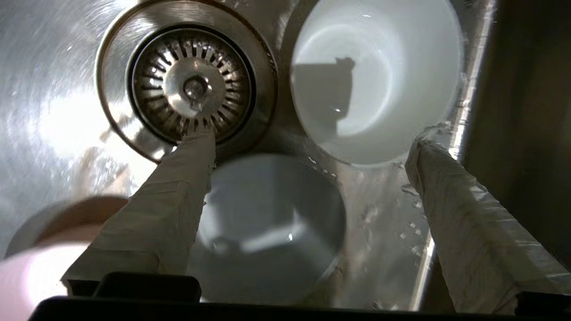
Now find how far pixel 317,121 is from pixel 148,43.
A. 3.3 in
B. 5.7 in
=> B
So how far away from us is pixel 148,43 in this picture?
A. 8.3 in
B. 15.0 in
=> A
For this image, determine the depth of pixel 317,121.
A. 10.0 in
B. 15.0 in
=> A
